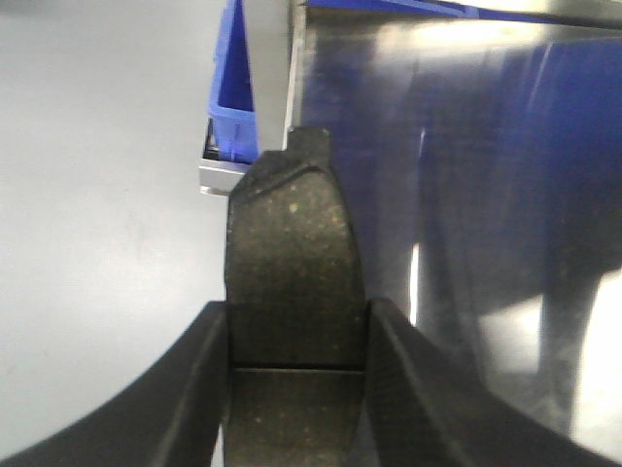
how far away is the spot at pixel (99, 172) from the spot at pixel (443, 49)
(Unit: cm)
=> 114.1 cm.
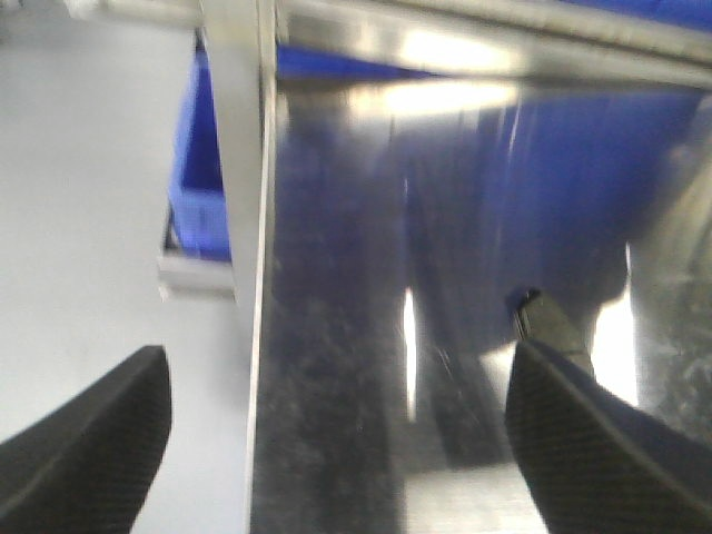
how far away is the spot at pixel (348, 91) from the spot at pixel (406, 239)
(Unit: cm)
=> 19.3 cm.
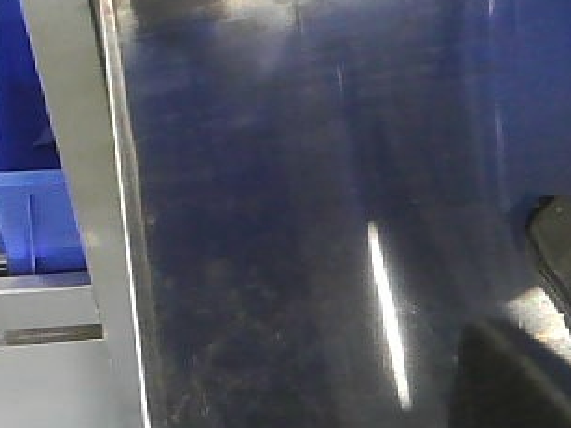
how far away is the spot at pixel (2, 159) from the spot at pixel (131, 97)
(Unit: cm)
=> 44.9 cm.
